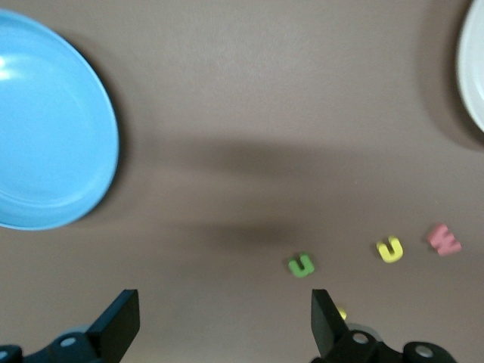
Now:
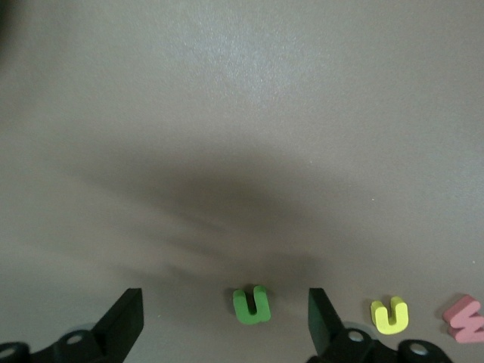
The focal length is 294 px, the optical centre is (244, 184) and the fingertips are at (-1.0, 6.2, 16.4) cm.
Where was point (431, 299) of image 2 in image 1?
[416, 231]
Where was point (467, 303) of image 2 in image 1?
[439, 228]
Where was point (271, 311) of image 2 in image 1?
[314, 266]
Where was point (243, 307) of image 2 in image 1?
[296, 267]
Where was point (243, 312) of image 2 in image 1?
[296, 270]
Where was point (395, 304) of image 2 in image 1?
[391, 241]
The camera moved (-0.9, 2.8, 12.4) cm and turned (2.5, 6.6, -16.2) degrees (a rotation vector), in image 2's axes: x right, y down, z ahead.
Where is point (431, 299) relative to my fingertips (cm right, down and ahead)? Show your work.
Match in image 1: (416, 231)
Lens distortion: small
With the camera's turn undone = (416, 231) rotated by (-2.5, -6.6, 16.2) degrees = (355, 281)
Disparity in x = 355 - 431 = -76 px
Pixels from centre = 355 - 244 = 111 px
Depth = (focal length * move right - pixels from centre * move ahead) / disparity = (294 * (-0.9) - 111 * 12.4) / (-76) = (-264.6 - 1376.4) / (-76) = -1641 / (-76) = 21.6 cm
Right of the camera ~ 13.9 cm
Down from the camera ~ 8.6 cm
From the fingertips = (right, down, depth) - fingertips = (13.9, 8.6, 21.6) - (-1.0, 6.2, 16.4) = (14.9, 2.4, 5.2) cm
Would closing now pinch that exact spot? no
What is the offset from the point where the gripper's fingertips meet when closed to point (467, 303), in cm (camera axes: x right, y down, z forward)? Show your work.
Match in image 1: (439, 228)
Lens distortion: small
With the camera's turn undone = (439, 228) rotated by (-2.5, -6.6, 16.2) degrees = (376, 283)
Disparity in x = 376 - 467 = -91 px
Pixels from centre = 376 - 244 = 132 px
Depth = (focal length * move right - pixels from centre * move ahead) / disparity = (294 * (-0.9) - 132 * 12.4) / (-91) = (-264.6 - 1636.8) / (-91) = -1901.4 / (-91) = 20.9 cm
Right of the camera ~ 16.1 cm
Down from the camera ~ 8.5 cm
From the fingertips = (right, down, depth) - fingertips = (16.1, 8.5, 20.9) - (-1.0, 6.2, 16.4) = (17.1, 2.3, 4.5) cm
Would closing now pinch that exact spot? no
